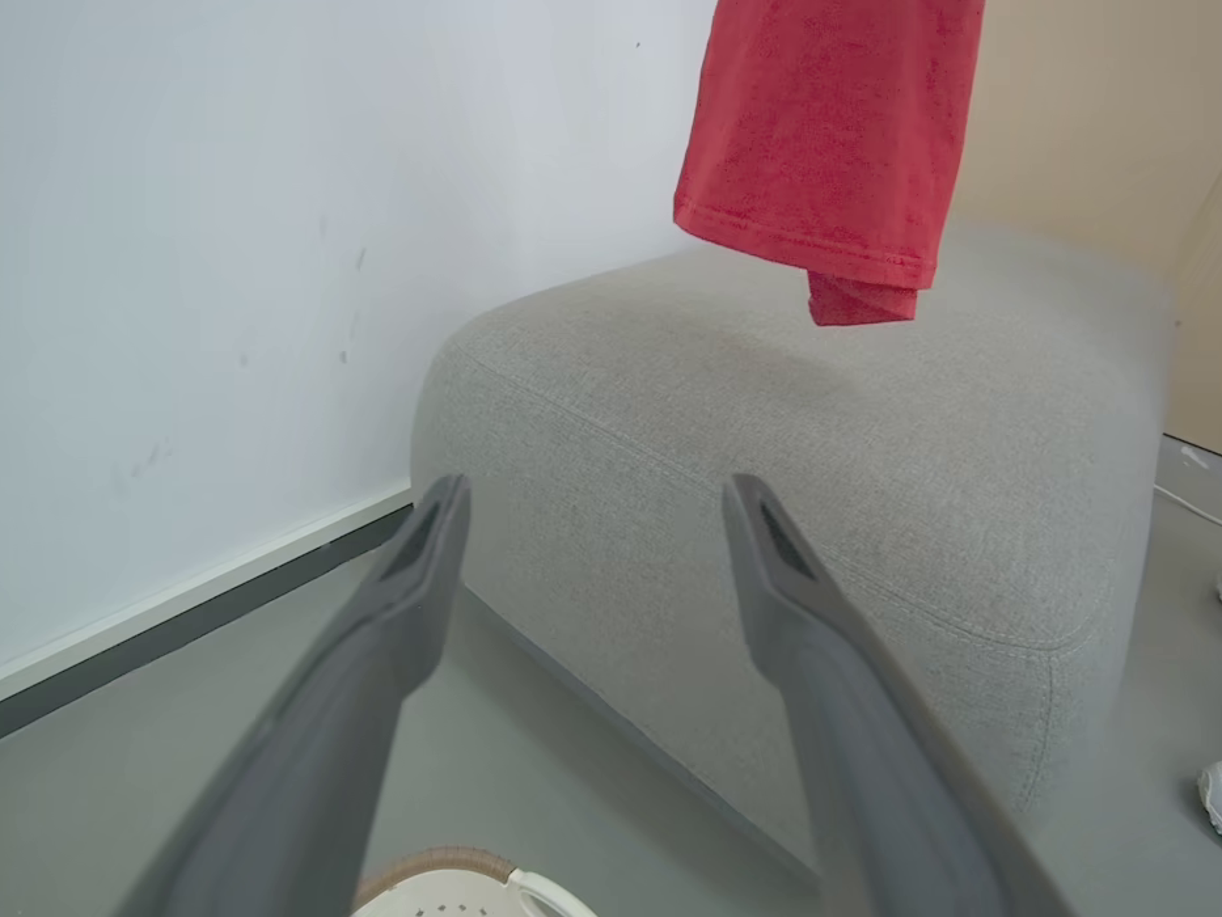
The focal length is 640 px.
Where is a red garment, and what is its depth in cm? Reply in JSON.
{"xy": [837, 70], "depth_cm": 33.1}
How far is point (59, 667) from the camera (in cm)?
53.5
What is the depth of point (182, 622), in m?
0.619
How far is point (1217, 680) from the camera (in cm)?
77.5
